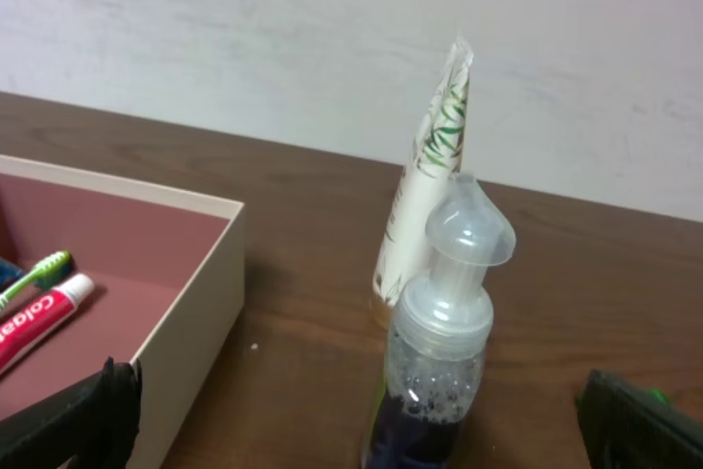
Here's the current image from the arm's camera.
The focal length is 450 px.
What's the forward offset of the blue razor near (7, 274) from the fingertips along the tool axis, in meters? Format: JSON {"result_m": 0.208}
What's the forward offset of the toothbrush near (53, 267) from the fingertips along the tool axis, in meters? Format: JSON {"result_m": 0.215}
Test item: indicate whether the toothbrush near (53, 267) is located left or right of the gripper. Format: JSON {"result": "left"}
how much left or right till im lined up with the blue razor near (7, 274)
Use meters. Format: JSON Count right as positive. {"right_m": -0.255}
